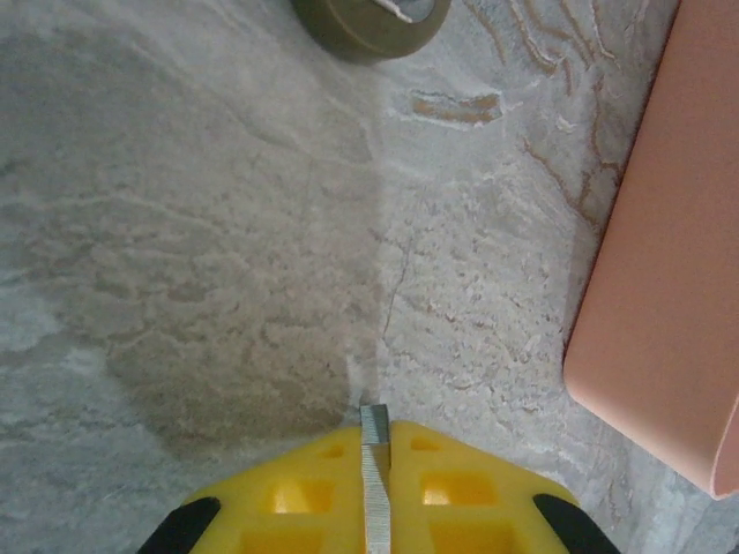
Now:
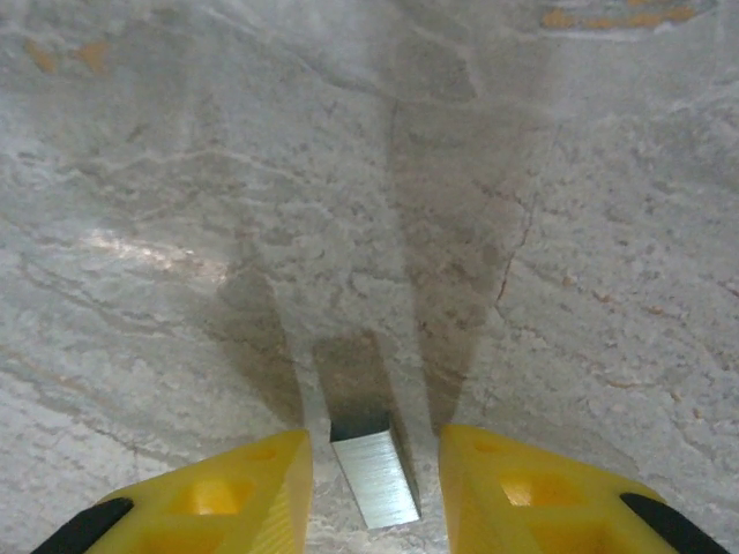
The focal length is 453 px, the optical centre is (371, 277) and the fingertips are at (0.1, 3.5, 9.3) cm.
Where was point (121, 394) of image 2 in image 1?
out of view
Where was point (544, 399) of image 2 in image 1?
[416, 414]
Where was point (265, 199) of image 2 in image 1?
[178, 251]
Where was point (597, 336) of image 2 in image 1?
[448, 350]
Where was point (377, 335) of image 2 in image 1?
[285, 384]
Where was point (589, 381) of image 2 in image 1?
[444, 389]
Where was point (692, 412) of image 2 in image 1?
[500, 398]
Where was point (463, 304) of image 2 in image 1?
[359, 340]
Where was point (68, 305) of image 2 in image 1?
out of view
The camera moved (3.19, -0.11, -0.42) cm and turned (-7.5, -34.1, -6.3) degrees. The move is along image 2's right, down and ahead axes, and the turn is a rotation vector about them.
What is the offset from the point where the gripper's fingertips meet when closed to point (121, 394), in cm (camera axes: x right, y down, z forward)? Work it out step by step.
In image 1: out of view, so can't triangulate
Estimated depth ≈ 9.0 cm
Right of the camera = (x − centre x) × depth / focal length = (121 − 371) × 9.0 / 453 = -5.0 cm
Down from the camera = (y − centre y) × depth / focal length = (394 − 277) × 9.0 / 453 = 2.3 cm
Offset = (right, down, depth) − fingertips = (-5.0, 2.3, 9.0) − (0.1, 3.5, 9.3) = (-5.1, -1.2, -0.3) cm
Is that point where the fingertips would close? no
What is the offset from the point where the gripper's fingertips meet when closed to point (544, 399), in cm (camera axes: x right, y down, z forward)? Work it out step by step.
In image 1: (416, 414)
Lens distortion: small
Without the rotation = (416, 414) rotated by (7.5, 34.1, 6.3) degrees = (721, 400)
Disparity in x = 721 − 544 = 177 px
Pixels from centre = 721 − 371 = 350 px
Depth = (focal length × move right − pixels from centre × move ahead) / disparity = (453 × 3.19 − 350 × (-0.42)) / 177 = (1445.07 − (-147)) / 177 = 1592.07 / 177 = 9.0 cm
Right of the camera = (x − centre x) × depth / focal length = (544 − 371) × 9.0 / 453 = 3.4 cm
Down from the camera = (y − centre y) × depth / focal length = (399 − 277) × 9.0 / 453 = 2.4 cm
Offset = (right, down, depth) − fingertips = (3.4, 2.4, 9.0) − (0.1, 3.5, 9.3) = (3.3, -1.1, -0.3) cm
Is that point where the fingertips would close? maybe
